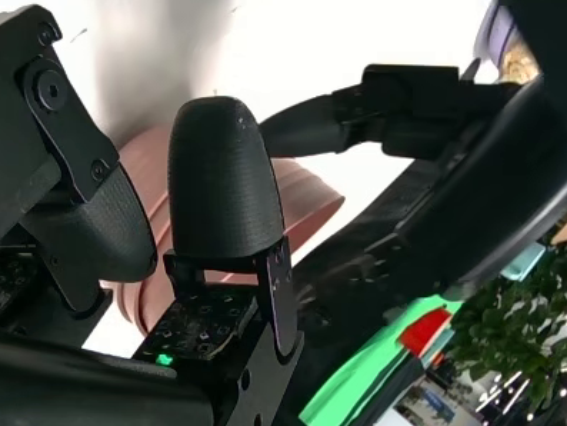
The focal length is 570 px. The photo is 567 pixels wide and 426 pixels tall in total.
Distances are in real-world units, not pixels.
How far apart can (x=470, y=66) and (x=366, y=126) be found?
574mm

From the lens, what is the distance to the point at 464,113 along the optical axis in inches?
9.84

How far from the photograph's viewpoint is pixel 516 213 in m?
0.22

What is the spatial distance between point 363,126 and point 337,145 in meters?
0.01

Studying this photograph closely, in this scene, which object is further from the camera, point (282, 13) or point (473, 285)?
point (282, 13)

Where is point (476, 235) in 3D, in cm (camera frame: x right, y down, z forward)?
(7.5, 0.9, 23.0)

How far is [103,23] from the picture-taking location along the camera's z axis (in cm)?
26.8

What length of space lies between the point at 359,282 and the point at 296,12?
0.708 ft

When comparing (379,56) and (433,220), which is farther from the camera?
(379,56)

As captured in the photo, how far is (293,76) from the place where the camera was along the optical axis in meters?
0.44

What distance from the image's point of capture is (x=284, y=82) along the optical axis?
1.434 feet

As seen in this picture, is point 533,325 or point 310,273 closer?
point 310,273

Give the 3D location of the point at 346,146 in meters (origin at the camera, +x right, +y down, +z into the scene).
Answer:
(0.029, -0.031, 0.272)

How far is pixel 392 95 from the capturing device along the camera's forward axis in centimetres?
26.0

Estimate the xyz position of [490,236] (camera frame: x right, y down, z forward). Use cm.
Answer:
(8.0, 1.0, 22.7)

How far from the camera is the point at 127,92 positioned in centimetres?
30.6

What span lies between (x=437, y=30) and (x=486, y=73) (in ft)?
0.73

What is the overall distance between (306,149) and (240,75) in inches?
5.31

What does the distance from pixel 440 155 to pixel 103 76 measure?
0.553ft

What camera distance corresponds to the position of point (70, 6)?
248 mm

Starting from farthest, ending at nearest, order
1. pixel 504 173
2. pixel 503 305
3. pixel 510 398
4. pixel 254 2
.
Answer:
pixel 510 398 → pixel 503 305 → pixel 254 2 → pixel 504 173

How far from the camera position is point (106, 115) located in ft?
0.99

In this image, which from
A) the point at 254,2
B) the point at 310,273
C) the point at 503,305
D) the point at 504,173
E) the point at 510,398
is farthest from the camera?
the point at 510,398
